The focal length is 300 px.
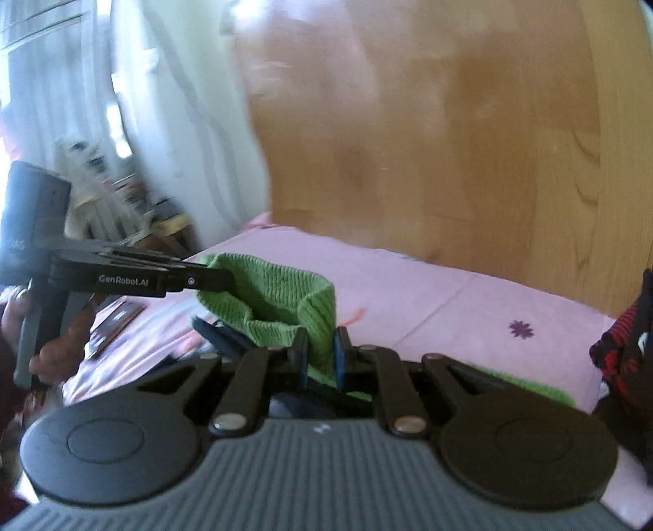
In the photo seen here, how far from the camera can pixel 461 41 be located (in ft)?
0.809

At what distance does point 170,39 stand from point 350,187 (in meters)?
0.601

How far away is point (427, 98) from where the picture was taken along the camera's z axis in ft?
1.059

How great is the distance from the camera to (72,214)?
54.7cm

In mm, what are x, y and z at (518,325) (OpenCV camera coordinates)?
(216, 66, 268)

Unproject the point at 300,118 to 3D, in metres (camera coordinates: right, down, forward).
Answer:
(-0.028, -0.257, 0.492)

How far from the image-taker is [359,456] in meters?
0.046

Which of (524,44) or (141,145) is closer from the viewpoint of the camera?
(524,44)

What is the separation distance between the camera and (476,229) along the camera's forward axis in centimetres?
36.9

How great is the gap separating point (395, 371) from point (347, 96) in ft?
1.409

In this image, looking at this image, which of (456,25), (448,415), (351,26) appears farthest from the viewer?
(351,26)

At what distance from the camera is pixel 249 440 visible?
0.050m

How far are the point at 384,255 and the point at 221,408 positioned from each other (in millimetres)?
440

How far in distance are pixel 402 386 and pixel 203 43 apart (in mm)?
795

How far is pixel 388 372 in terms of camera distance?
79 mm

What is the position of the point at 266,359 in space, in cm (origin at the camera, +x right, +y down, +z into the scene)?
(-1.5, 2.8, 8.6)

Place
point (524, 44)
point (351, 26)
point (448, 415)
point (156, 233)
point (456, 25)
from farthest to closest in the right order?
point (156, 233) → point (351, 26) → point (456, 25) → point (524, 44) → point (448, 415)

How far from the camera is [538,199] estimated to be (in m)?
0.282

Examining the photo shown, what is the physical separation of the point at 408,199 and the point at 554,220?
217 mm

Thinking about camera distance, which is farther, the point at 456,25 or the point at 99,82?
the point at 99,82

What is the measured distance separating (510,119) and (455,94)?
0.073 m

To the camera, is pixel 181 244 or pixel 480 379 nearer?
pixel 480 379

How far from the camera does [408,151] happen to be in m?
0.386
